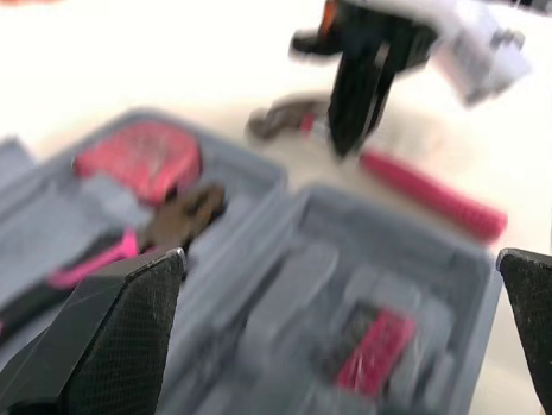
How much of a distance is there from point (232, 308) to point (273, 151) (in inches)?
5.41

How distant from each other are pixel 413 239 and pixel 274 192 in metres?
0.081

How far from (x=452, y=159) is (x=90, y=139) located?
244 mm

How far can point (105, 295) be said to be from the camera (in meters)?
0.071

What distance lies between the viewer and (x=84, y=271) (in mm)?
217

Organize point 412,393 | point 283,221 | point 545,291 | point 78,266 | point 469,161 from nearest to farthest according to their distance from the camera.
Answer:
point 545,291 < point 412,393 < point 78,266 < point 283,221 < point 469,161

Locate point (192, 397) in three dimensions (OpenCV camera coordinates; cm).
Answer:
(-3.3, 7.5, 18.4)

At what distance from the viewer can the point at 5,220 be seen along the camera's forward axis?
0.247 metres

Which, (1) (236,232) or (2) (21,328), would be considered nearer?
(2) (21,328)

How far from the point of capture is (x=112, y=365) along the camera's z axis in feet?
0.218

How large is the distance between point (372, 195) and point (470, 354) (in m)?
0.121

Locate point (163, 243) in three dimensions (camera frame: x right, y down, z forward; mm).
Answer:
(-55, 18, 233)

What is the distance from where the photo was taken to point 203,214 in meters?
0.250

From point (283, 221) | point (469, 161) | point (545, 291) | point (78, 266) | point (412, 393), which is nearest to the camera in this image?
point (545, 291)

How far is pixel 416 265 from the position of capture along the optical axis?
24.4 cm

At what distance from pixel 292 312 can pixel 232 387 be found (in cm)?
4.3

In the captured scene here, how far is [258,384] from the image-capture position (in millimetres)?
190

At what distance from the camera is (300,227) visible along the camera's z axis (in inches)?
10.08

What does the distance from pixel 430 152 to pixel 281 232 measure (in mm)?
150

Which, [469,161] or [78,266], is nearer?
[78,266]

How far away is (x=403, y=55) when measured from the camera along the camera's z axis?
10.15 inches

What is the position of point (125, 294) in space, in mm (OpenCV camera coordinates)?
(-23, 13, 72)

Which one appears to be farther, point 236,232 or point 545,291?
point 236,232
